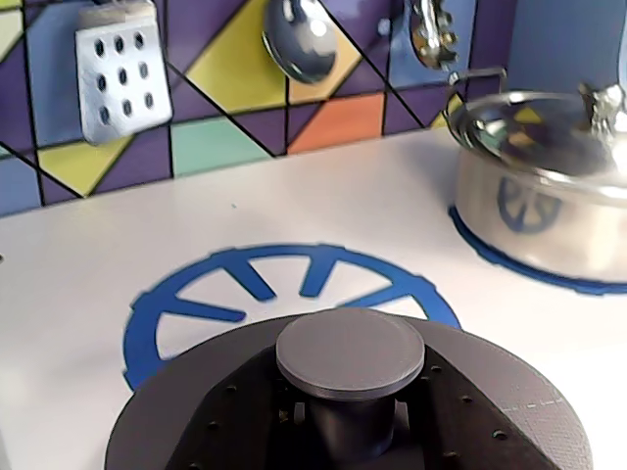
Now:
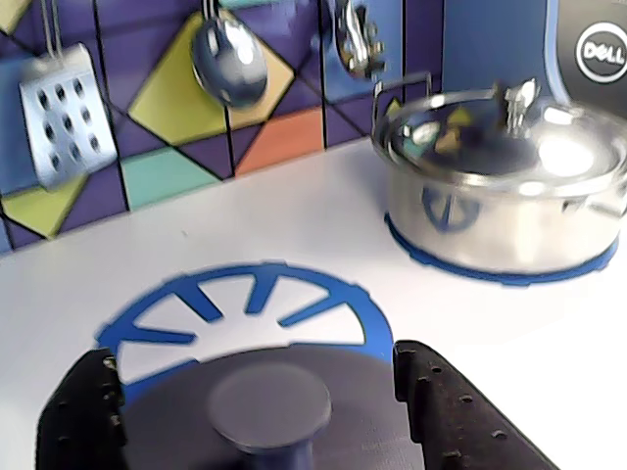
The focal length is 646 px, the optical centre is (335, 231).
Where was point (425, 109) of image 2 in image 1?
[504, 102]
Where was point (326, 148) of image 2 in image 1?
[384, 135]
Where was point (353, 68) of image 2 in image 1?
[424, 54]
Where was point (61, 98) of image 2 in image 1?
[119, 50]
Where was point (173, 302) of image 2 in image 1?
[221, 276]
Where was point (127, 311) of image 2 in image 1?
[167, 280]
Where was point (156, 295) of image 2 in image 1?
[201, 267]
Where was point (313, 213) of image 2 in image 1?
[370, 200]
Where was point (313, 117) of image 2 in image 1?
[375, 102]
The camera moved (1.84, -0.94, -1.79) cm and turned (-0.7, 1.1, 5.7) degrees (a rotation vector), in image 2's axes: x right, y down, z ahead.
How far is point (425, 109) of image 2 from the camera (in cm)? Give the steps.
Match in image 1: (504, 102)
Lens distortion: small
Without the rotation = (504, 102) rotated by (0.7, -1.1, -5.7) degrees = (477, 79)
Shift in x = 477 - 425 = 52 px
Pixels from centre = 477 - 335 = 142 px
Depth = (focal length * move right - pixels from centre * move ahead) / shift = (646 * 1.84 - 142 * (-1.79)) / 52 = (1188.64 - (-254.18)) / 52 = 1442.82 / 52 = 27.7 cm
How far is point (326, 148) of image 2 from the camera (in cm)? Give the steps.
Match in image 1: (384, 135)
Lens distortion: small
Without the rotation = (384, 135) rotated by (0.7, -1.1, -5.7) degrees = (361, 123)
Shift in x = 361 - 326 = 35 px
Pixels from centre = 361 - 335 = 26 px
Depth = (focal length * move right - pixels from centre * move ahead) / shift = (646 * 1.84 - 26 * (-1.79)) / 35 = (1188.64 - (-46.54)) / 35 = 1235.18 / 35 = 35.3 cm
